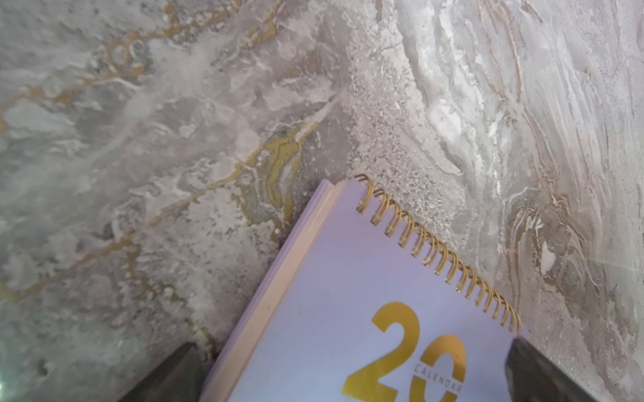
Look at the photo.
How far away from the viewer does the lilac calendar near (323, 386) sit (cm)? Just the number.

11.1

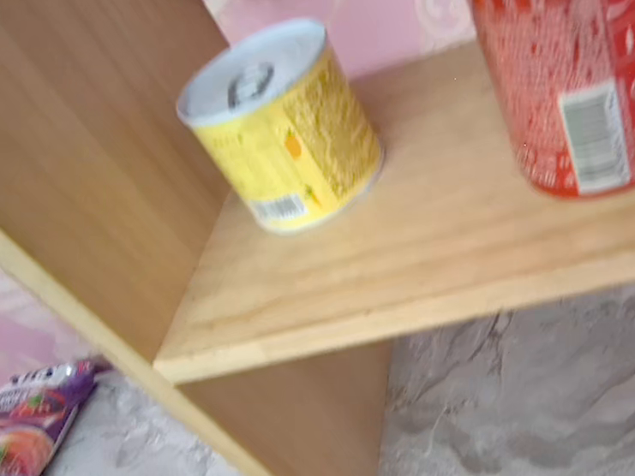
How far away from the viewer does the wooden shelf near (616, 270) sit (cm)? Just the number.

18.3

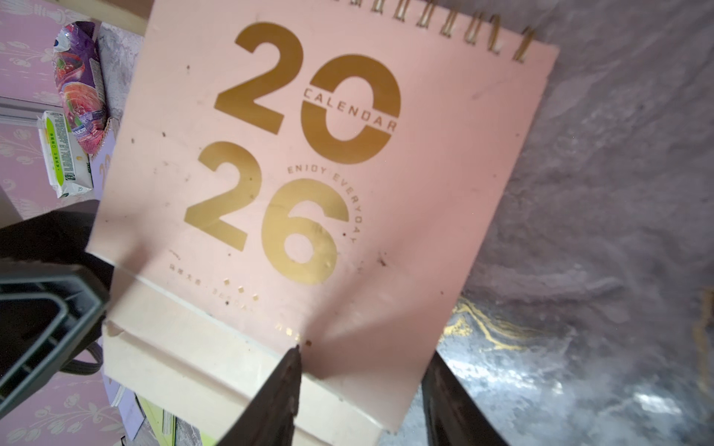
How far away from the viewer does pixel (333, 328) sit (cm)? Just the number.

9.2

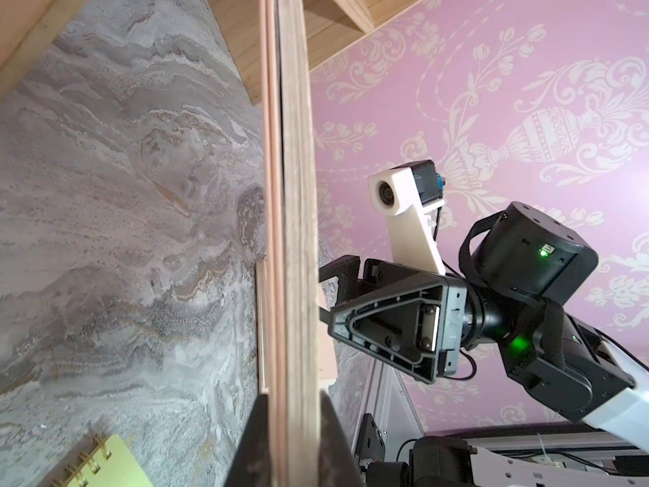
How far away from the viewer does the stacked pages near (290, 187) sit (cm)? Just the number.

7.1

